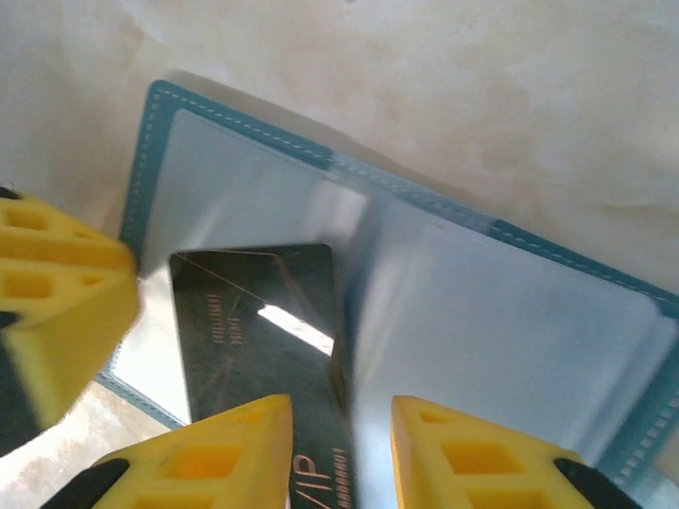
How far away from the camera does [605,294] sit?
10.0 cm

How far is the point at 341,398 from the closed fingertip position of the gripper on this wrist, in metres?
0.022

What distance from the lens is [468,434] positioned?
7.2 cm

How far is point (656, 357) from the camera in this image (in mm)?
96

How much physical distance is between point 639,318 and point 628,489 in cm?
4.4

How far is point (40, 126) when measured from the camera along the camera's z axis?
13.9 centimetres

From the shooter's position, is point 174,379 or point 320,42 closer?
point 320,42

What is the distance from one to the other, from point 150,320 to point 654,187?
0.485ft

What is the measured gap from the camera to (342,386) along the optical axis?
0.377ft

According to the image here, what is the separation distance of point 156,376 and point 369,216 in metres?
0.093

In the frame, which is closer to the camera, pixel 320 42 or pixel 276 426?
pixel 276 426

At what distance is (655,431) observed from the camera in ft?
0.323

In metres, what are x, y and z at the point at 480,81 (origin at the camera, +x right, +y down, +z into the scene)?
(0.034, -0.043, 0.101)

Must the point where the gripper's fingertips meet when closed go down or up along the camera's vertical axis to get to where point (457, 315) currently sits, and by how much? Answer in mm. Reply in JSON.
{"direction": "up", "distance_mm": 21}

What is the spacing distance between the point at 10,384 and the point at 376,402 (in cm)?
8.7

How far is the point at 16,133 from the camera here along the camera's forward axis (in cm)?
14.2

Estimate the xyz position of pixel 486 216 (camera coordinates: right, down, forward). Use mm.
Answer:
(37, -11, 106)

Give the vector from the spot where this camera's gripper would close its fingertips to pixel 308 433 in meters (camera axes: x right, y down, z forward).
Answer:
(-0.010, 0.014, 0.024)

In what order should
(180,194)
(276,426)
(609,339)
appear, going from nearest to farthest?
(276,426), (609,339), (180,194)

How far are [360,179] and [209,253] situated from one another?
0.047m

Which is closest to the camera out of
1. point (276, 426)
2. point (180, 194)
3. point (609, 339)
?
point (276, 426)

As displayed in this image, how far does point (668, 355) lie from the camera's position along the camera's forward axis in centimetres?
9.5

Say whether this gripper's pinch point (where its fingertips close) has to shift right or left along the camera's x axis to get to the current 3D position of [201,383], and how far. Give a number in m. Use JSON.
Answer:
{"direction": "left", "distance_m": 0.043}

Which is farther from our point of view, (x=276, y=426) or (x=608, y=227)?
(x=608, y=227)

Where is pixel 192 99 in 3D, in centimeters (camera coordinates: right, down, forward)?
(-4.3, -4.7, 12.2)

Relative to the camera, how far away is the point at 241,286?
0.116m

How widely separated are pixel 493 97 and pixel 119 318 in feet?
0.374
